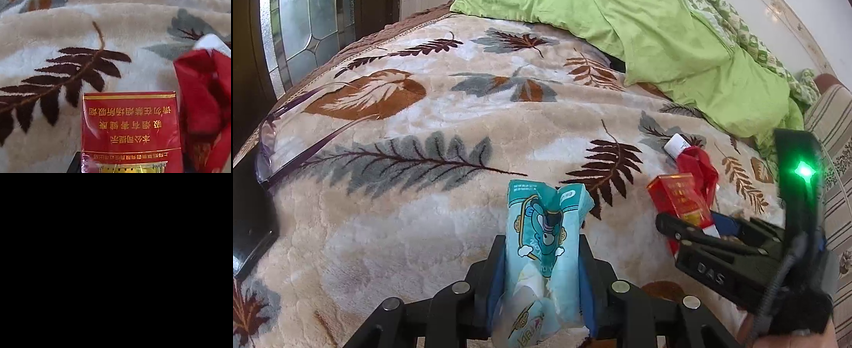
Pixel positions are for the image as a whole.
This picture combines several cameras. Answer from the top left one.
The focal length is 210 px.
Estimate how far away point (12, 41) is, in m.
0.17
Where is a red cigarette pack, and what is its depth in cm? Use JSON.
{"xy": [133, 149], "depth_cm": 10.3}
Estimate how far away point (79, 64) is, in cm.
16.5
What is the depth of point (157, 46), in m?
0.19
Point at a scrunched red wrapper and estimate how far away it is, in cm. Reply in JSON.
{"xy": [213, 112], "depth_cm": 11.5}
